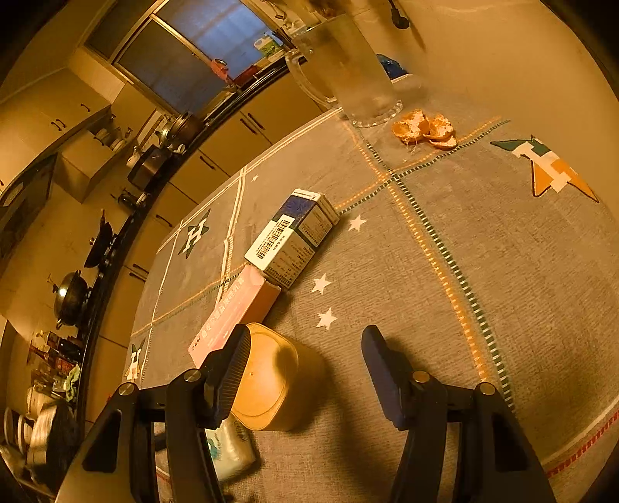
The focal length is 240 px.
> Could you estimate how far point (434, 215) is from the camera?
0.148 metres
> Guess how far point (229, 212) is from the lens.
0.360 metres
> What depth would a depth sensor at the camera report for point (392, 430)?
0.099 metres
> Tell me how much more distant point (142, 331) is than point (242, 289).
0.172 metres
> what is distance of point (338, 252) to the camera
0.184 metres
